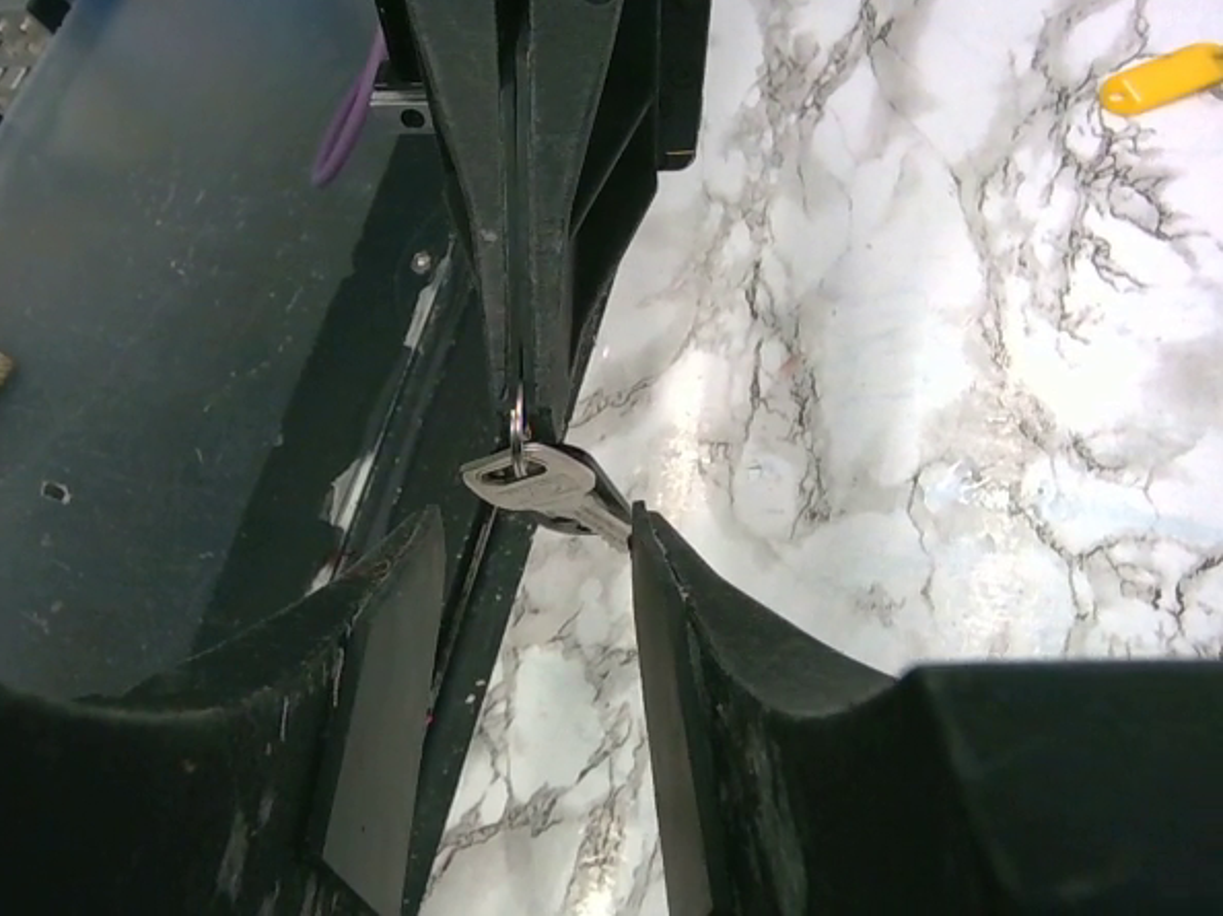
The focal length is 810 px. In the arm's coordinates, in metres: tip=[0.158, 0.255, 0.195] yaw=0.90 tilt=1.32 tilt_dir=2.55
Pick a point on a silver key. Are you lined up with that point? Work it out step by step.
Silver key: at (561, 488)
Going straight down, the gripper lands at: (691, 671)
Offset right in the image ≈ 0.003 m
Offset up in the image ≈ 0.011 m
Image right, in the arm's axes = (cos(yaw), sin(yaw)) = (cos(0.90), sin(0.90)) = (0.622, 0.783)
Image up, in the arm's axes = (-sin(yaw), cos(yaw)) = (-0.783, 0.622)
Move = offset right × image right + offset up × image up = 0.003 × (0.622, 0.783) + 0.011 × (-0.783, 0.622) = (-0.007, 0.009) m
Goal = tip + move = (0.158, 0.255) + (-0.007, 0.009) = (0.151, 0.264) m
Distance to move = √((-0.007)² + 0.009²) = 0.011 m
Lined up (within 0.02 m)? 0.011 < 0.02, so yes
